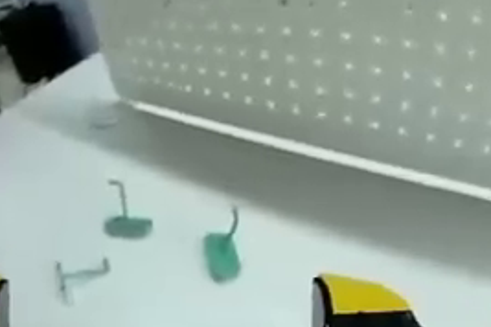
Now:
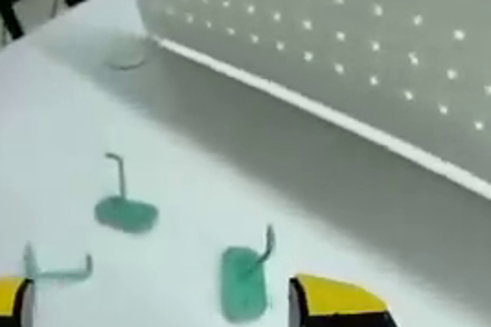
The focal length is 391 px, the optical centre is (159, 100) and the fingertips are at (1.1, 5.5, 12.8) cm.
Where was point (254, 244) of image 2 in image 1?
[225, 227]
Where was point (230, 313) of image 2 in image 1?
[218, 275]
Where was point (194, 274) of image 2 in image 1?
[188, 259]
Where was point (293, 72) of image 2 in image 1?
[259, 118]
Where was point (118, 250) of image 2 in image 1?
[127, 251]
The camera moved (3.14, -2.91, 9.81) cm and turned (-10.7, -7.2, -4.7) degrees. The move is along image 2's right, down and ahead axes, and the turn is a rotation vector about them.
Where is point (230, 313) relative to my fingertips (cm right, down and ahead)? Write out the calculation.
In image 1: (218, 275)
Lens distortion: noticeable, but triangulation still works here
Without the rotation = (218, 275) rotated by (10.7, 7.2, 4.7) degrees = (253, 202)
Disparity in y = 202 - 313 = -111 px
Pixels from centre = 202 - 100 = 102 px
Depth = (focal length × move down - pixels from centre × move ahead) / disparity = (391 × (-2.91) - 102 × 9.81) / (-111) = (-1137.81 - 1000.62) / (-111) = -2138.43 / (-111) = 19.3 cm
Right of the camera ≈ 4.0 cm
Down from the camera ≈ 11.9 cm
Offset = (right, down, depth) - fingertips = (4.0, 11.9, 19.3) - (1.1, 5.5, 12.8) = (2.9, 6.4, 6.5) cm
If I closed now, would that point be between the fingertips? no
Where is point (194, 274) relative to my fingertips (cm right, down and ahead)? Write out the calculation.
In image 1: (188, 259)
Lens distortion: noticeable, but triangulation still works here
Without the rotation = (188, 259) rotated by (10.7, 7.2, 4.7) degrees = (225, 184)
Disparity in y = 184 - 274 = -90 px
Pixels from centre = 184 - 100 = 84 px
Depth = (focal length × move down - pixels from centre × move ahead) / disparity = (391 × (-2.91) - 84 × 9.81) / (-90) = (-1137.81 - 824.04) / (-90) = -1961.85 / (-90) = 21.8 cm
Right of the camera ≈ 2.1 cm
Down from the camera ≈ 10.5 cm
Offset = (right, down, depth) - fingertips = (2.1, 10.5, 21.8) - (1.1, 5.5, 12.8) = (1.0, 5.0, 9.0) cm
If I closed now, would that point be between the fingertips? no
